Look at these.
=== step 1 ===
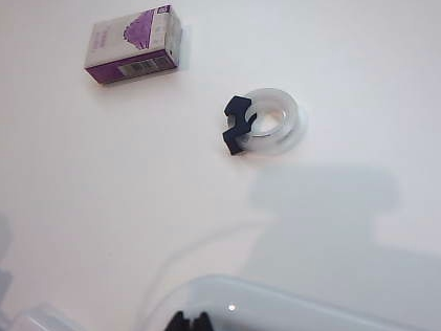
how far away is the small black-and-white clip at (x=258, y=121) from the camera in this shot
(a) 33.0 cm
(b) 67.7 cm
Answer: (a) 33.0 cm
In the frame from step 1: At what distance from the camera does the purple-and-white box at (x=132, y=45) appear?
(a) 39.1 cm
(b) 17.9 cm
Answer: (a) 39.1 cm
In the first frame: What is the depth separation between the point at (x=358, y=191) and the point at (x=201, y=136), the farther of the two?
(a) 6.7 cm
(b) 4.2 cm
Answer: (a) 6.7 cm
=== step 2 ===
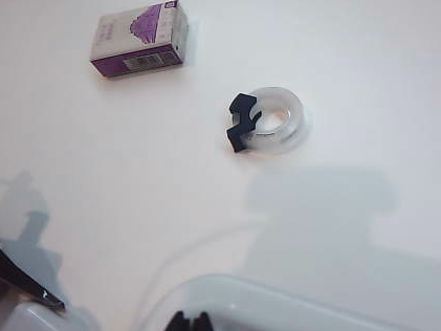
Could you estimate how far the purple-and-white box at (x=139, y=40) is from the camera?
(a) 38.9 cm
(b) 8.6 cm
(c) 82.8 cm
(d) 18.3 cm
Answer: (a) 38.9 cm
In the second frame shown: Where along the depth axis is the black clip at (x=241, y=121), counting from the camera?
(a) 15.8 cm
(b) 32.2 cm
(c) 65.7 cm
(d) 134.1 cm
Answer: (b) 32.2 cm
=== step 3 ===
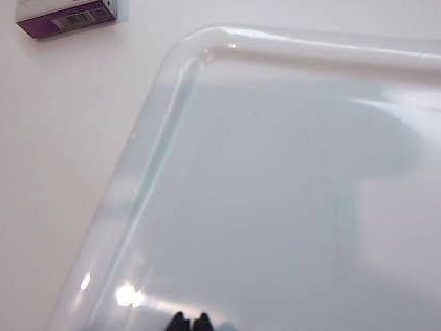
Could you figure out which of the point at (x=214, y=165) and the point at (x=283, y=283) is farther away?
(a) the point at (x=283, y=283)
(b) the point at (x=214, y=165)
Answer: (b) the point at (x=214, y=165)
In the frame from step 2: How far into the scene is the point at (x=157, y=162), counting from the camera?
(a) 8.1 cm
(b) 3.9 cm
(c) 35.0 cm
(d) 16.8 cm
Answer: (c) 35.0 cm
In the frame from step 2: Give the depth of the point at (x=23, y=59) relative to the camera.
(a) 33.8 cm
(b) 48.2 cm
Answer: (b) 48.2 cm
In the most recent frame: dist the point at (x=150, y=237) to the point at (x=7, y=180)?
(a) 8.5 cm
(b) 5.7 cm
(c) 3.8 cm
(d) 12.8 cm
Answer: (d) 12.8 cm
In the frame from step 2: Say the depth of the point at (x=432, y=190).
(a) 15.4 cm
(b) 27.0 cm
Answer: (b) 27.0 cm
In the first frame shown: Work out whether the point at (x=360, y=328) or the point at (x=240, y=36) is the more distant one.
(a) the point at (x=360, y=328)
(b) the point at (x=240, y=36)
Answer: (b) the point at (x=240, y=36)
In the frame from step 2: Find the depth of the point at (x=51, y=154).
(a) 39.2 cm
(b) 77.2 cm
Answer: (a) 39.2 cm
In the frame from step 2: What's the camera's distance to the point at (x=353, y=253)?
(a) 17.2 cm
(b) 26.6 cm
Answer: (b) 26.6 cm
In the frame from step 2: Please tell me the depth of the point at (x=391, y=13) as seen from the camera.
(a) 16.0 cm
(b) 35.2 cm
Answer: (b) 35.2 cm
